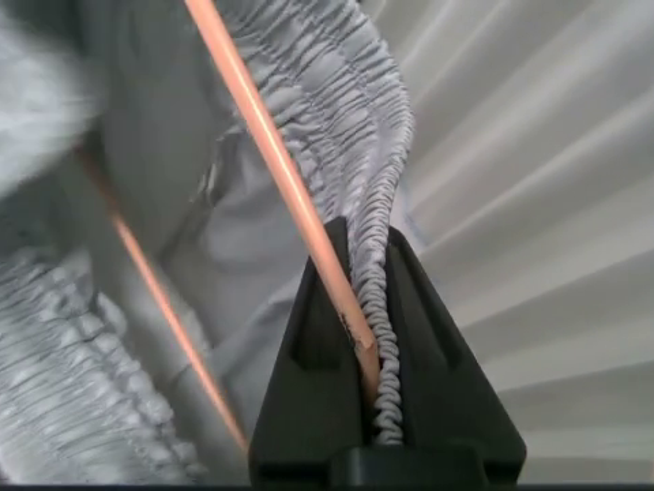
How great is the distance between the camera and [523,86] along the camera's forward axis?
1116mm

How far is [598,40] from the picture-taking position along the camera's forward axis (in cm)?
93.8

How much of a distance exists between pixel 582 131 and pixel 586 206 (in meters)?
0.169

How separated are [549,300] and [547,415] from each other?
0.948 feet

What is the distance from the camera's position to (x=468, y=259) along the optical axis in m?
1.304

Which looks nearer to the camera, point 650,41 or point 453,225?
point 650,41

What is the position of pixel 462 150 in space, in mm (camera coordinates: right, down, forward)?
(400, -282, 1313)

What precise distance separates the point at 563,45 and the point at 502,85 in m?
0.184

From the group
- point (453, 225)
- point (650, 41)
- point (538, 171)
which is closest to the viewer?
point (650, 41)

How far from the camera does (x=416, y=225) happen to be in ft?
4.911

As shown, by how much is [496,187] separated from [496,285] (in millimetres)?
275

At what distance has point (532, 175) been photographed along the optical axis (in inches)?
43.19

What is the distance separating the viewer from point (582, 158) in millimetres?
975

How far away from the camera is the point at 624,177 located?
3.026 feet

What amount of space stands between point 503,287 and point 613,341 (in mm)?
315

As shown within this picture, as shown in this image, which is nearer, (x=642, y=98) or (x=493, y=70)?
(x=642, y=98)

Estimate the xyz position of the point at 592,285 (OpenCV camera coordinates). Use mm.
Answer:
(594, 90, 990)

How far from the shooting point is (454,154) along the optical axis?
4.409ft

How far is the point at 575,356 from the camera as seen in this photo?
1.022m

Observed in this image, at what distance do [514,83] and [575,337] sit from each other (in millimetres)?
653

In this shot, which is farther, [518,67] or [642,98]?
[518,67]

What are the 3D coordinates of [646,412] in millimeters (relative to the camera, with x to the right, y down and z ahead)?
(659, 345, 906)

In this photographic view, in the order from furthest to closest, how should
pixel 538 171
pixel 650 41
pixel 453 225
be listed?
1. pixel 453 225
2. pixel 538 171
3. pixel 650 41
